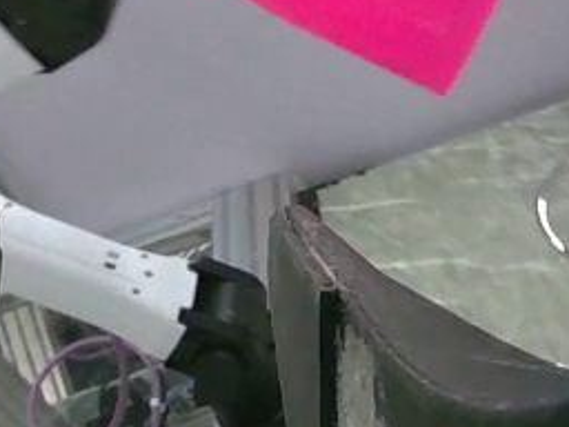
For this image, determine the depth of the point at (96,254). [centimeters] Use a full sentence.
Relative to the camera, the point at (96,254) sits at a depth of 63.2 cm.
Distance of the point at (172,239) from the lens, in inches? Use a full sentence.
The camera is separated from the point at (172,239) by 37.9 in.
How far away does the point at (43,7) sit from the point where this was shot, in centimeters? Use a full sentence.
The camera sees the point at (43,7) at a depth of 44.3 cm.
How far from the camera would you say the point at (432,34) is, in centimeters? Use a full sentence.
The depth of the point at (432,34) is 19.3 cm.
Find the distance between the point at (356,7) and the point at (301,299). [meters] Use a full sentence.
In the real scene, the point at (356,7) and the point at (301,299) are separated by 0.105 m, point to point.
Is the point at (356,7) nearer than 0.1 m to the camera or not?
No.
